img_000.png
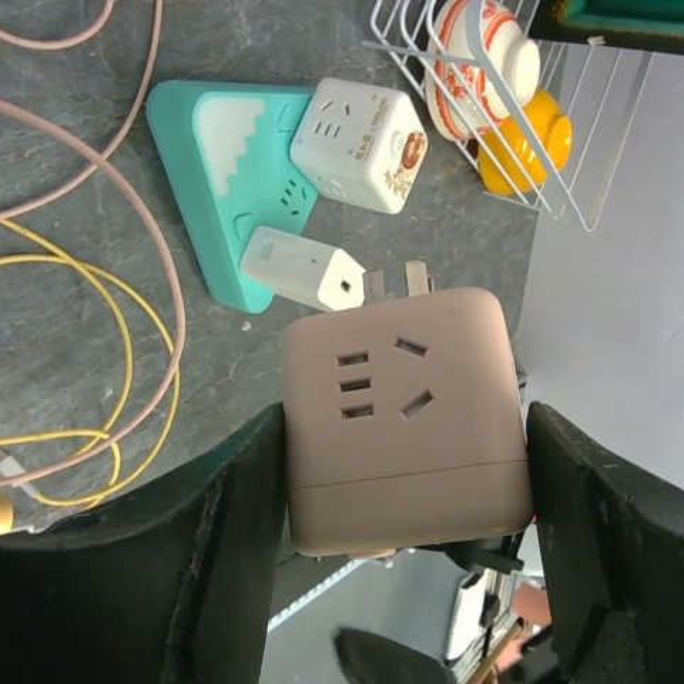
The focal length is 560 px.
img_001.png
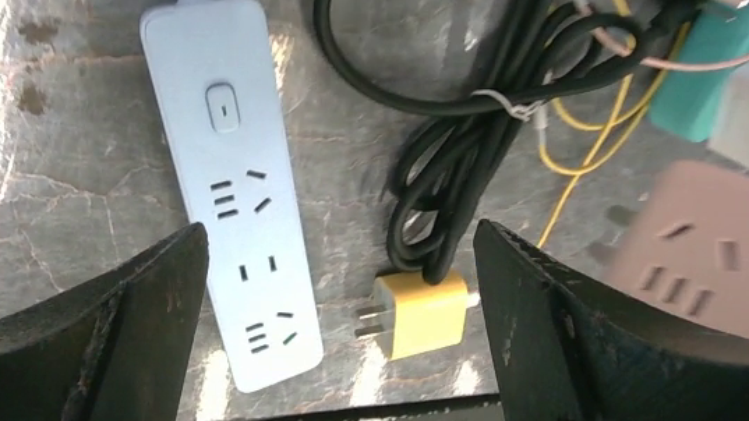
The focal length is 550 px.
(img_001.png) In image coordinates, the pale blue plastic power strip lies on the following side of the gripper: right.
